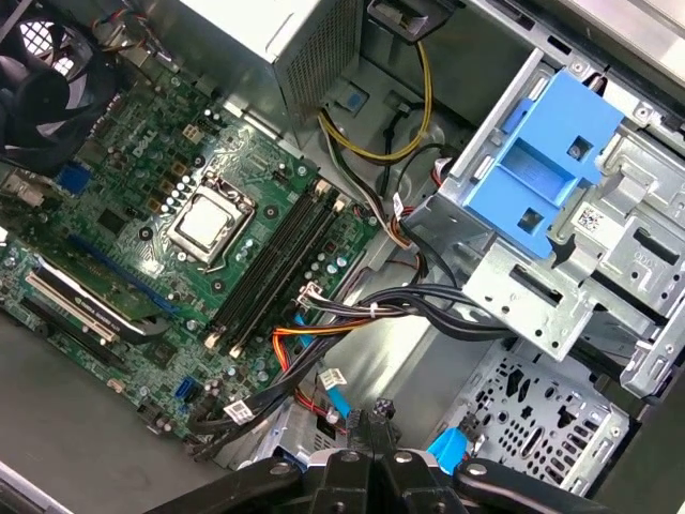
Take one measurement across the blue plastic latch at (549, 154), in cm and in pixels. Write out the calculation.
Physical size ≈ 8.1 cm
Endpoints: (498, 230), (592, 92)
Apparent size = √((592 − 498)² + (230 − 92)²) = 167 px
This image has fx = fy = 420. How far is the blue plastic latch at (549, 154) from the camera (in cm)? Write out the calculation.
Depth = focal length × physical size / apparent size = 420 × 8.1 / 167 = 20.4 cm
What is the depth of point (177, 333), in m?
0.348
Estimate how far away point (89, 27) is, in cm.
27.5
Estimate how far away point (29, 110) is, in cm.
25.4
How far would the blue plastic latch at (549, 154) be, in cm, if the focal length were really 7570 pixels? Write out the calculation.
Depth = focal length × physical size / apparent size = 7570 × 8.1 / 167 = 367.2 cm
